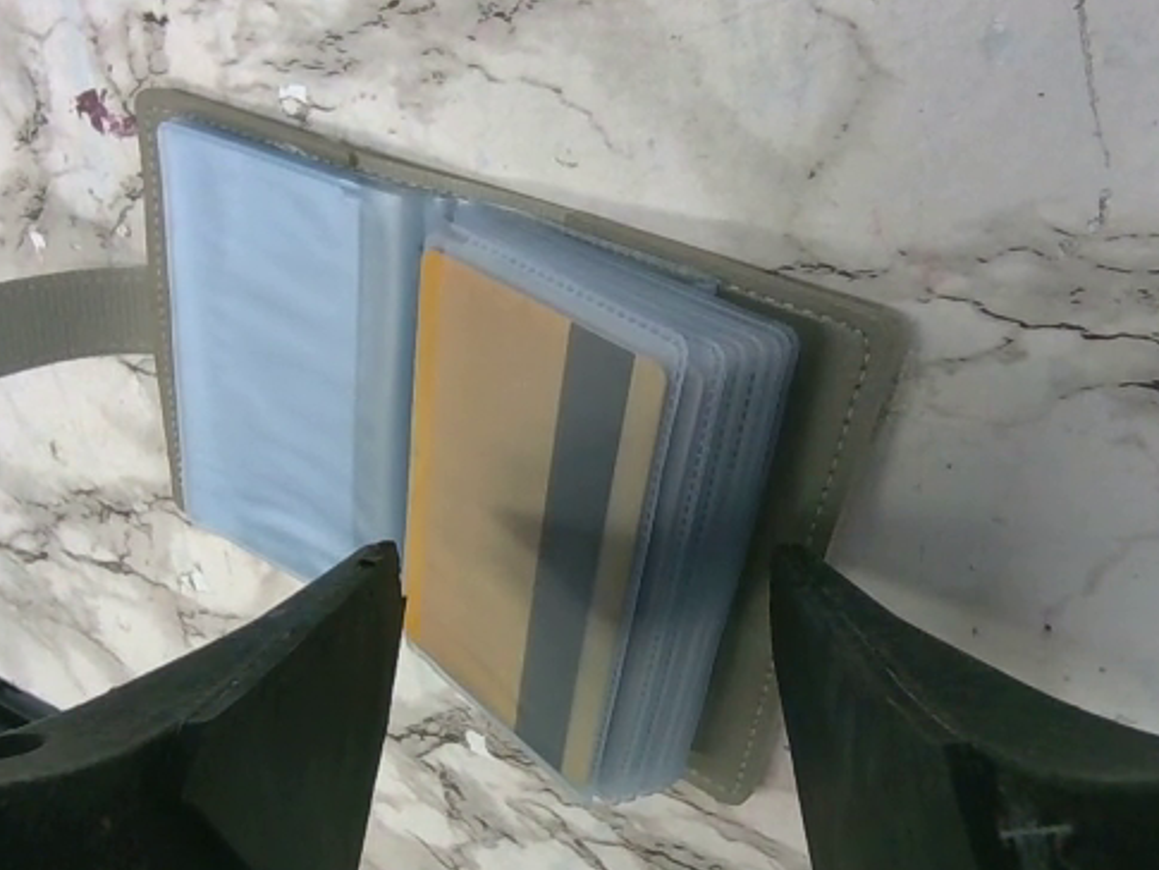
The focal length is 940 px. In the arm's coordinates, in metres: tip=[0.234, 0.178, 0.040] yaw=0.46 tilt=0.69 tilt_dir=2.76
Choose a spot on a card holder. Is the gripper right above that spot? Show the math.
Card holder: pixel (25, 323)
Spot straight below the gripper: (586, 563)
Error right in the picture ≈ -0.136 m
Error up in the picture ≈ 0.027 m
Picture right, in the arm's axes = (cos(yaw), sin(yaw)) = (cos(0.46), sin(0.46)) = (0.896, 0.444)
Picture up, in the arm's axes = (-sin(yaw), cos(yaw)) = (-0.444, 0.896)
Move = error right × picture right + error up × picture up = -0.136 × (0.896, 0.444) + 0.027 × (-0.444, 0.896) = (-0.134, -0.036) m
Goal = tip + move = (0.234, 0.178) + (-0.134, -0.036) = (0.100, 0.142) m
Distance to move = √((-0.134)² + (-0.036)²) = 0.139 m
Lined up (within 0.02 m)? 0.139 ≥ 0.02, so no
